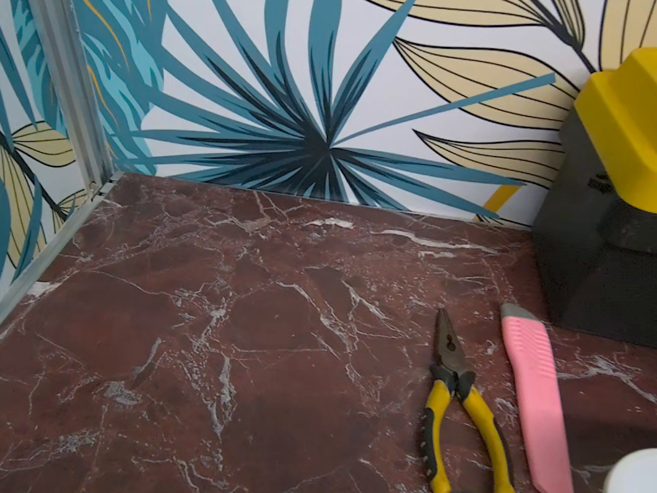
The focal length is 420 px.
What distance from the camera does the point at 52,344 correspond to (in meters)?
0.325

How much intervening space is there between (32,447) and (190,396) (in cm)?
12.0

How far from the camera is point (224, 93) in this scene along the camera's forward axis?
0.487 m

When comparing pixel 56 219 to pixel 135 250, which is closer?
pixel 135 250

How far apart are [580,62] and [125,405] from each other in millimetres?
502

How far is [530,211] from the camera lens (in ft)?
1.813

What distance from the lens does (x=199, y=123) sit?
511 millimetres

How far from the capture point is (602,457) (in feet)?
1.104

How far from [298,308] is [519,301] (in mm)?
211

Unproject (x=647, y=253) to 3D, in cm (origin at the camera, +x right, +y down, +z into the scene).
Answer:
(22.1, 0.7, 35.2)

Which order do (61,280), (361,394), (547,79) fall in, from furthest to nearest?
(547,79), (61,280), (361,394)

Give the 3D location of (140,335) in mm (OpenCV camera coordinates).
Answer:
(-169, 75, 345)

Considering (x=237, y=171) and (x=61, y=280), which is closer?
(x=61, y=280)

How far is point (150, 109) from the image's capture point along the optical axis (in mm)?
504

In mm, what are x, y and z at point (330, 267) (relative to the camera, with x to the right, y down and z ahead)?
(-1, 21, 444)

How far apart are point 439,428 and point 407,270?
0.534 feet

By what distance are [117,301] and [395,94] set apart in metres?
0.354

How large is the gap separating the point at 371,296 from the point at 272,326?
104mm

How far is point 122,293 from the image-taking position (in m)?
0.378

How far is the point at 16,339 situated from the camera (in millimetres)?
322

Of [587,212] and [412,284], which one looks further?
[412,284]

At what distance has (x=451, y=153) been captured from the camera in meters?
0.517

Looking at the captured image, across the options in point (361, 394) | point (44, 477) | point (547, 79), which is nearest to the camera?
point (44, 477)
